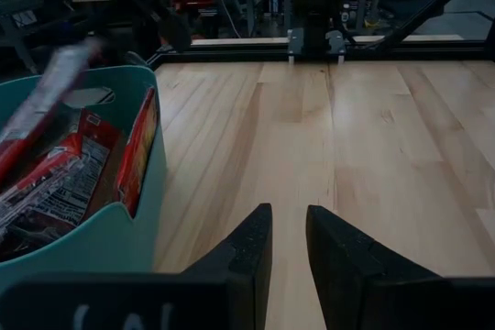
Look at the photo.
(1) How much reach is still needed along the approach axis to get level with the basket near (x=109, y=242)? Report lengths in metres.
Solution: 0.058 metres
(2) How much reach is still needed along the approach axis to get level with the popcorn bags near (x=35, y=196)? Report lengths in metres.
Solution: 0.095 metres
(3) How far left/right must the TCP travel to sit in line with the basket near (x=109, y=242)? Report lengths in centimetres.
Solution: left: 10.7 centimetres
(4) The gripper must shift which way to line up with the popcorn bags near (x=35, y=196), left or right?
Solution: left
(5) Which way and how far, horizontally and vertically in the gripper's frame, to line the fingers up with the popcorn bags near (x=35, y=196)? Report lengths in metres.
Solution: left: 0.178 metres and down: 0.036 metres
